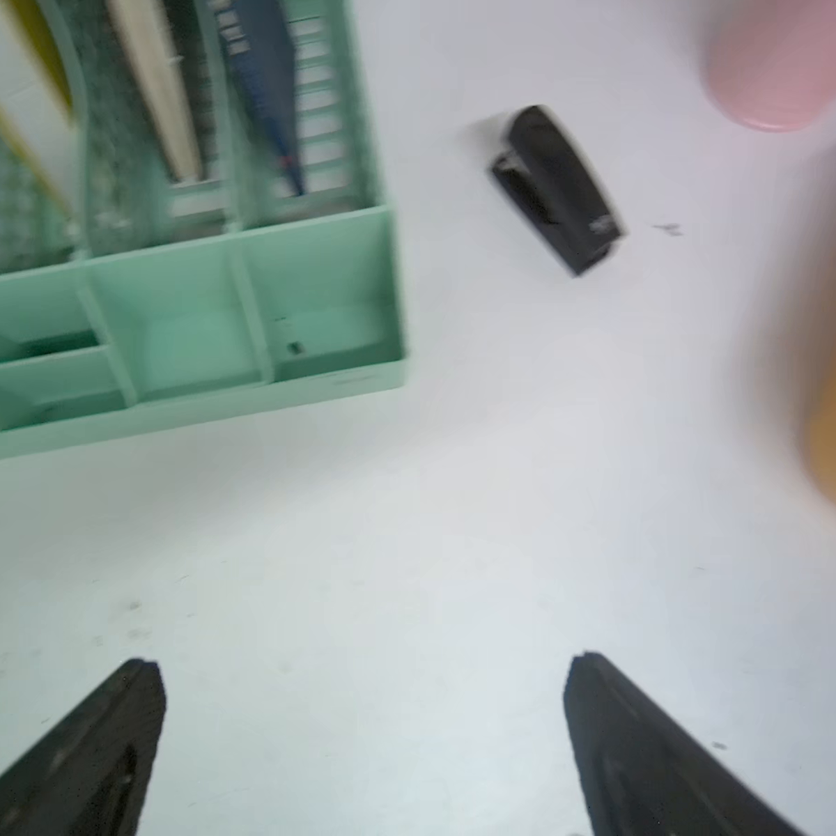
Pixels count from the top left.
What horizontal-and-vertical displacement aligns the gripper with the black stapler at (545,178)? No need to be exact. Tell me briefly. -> Move the gripper 11cm right and 8cm up.
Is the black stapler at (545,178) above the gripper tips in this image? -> Yes.
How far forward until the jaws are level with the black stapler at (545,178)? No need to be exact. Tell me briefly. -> The black stapler at (545,178) is 27cm ahead.
